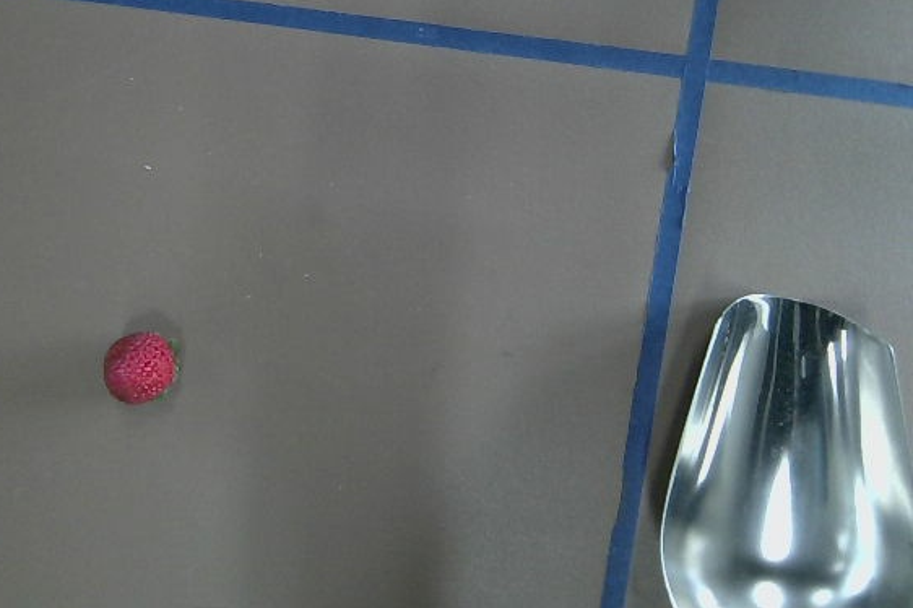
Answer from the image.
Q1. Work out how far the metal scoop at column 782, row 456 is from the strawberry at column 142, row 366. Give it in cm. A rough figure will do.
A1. 27 cm.

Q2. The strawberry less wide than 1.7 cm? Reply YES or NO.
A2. NO.

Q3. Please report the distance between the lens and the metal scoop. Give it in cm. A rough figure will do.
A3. 31 cm.

